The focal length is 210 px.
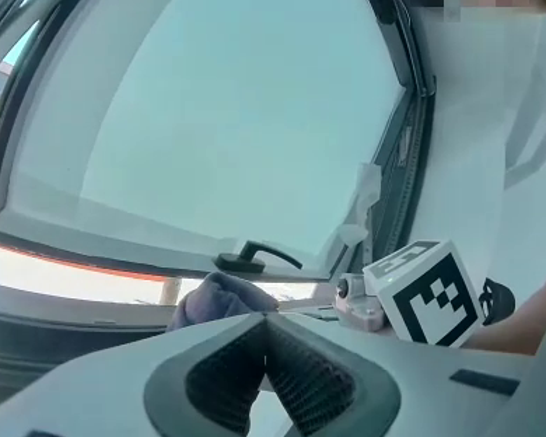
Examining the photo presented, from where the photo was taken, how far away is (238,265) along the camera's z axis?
1.288ft

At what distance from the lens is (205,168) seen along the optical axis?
0.315 m

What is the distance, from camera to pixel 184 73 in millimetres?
236

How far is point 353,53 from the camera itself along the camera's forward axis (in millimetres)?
431

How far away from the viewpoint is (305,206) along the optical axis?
1.731 ft

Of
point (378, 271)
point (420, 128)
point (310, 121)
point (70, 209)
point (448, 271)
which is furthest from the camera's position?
point (420, 128)

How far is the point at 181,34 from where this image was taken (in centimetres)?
20.7

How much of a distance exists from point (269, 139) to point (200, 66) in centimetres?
17.3

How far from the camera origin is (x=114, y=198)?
239 millimetres

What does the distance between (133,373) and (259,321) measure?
5.9 centimetres

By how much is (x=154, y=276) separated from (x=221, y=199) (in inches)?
6.55

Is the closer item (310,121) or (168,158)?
(168,158)

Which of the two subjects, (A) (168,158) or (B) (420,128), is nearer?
(A) (168,158)

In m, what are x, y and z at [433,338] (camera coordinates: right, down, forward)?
(0.096, 0.072, 0.101)

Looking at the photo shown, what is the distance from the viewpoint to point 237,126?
0.323 m

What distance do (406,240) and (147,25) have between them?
0.792 meters

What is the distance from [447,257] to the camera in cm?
11.2

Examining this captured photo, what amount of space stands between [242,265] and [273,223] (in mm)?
122

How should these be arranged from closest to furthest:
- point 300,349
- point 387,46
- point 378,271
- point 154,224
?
1. point 300,349
2. point 378,271
3. point 154,224
4. point 387,46

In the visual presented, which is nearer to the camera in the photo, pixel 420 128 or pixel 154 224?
pixel 154 224

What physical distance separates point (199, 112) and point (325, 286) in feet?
2.260

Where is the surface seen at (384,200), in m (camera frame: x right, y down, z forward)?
(0.365, -0.055, 0.652)

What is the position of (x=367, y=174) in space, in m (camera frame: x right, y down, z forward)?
(0.301, -0.138, 0.637)
